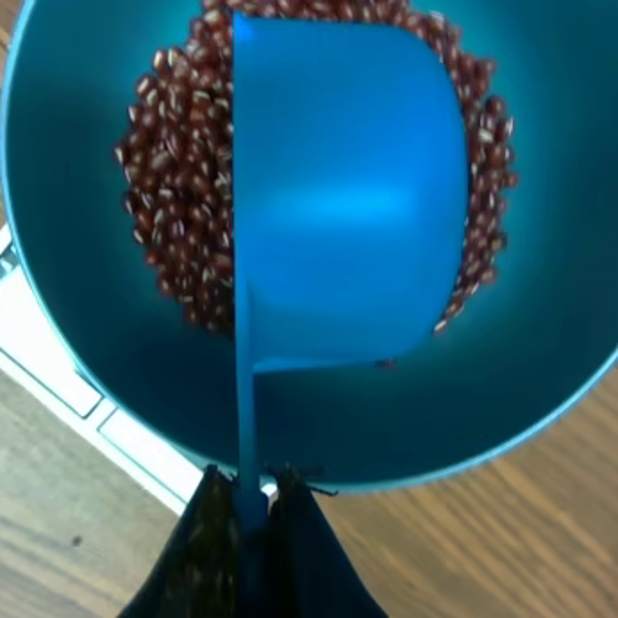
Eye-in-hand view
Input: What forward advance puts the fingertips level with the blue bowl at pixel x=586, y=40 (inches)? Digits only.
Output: 3.8
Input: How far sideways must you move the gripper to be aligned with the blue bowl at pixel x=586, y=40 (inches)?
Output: 3.3 right
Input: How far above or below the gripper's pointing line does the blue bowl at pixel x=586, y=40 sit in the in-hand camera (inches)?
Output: 2.7 up
